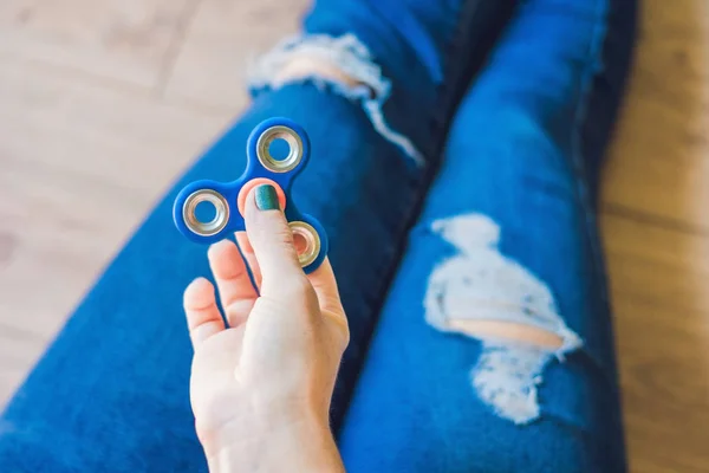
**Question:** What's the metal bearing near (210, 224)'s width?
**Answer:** Approximately 2.2 cm

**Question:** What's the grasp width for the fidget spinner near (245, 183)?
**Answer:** Approximately 6.8 cm

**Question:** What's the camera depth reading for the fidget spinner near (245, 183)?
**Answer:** Approximately 49.1 cm

